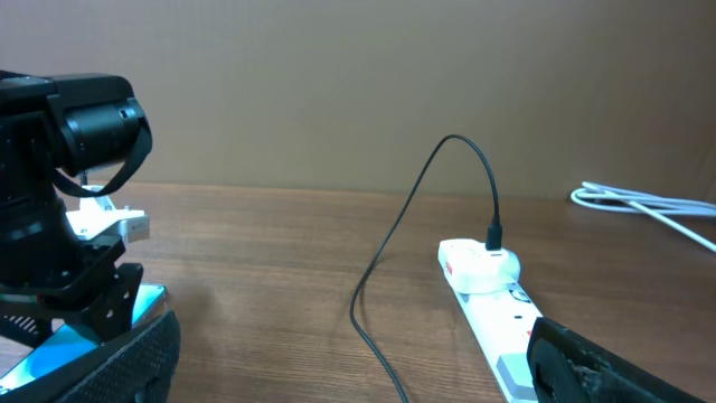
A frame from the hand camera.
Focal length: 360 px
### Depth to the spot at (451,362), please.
31.4 centimetres

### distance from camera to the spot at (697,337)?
34.4 centimetres

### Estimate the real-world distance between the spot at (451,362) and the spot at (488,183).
38.8 centimetres

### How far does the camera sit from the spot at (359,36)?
54.4 centimetres

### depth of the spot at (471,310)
35.0 centimetres

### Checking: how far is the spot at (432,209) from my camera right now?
58.6 centimetres

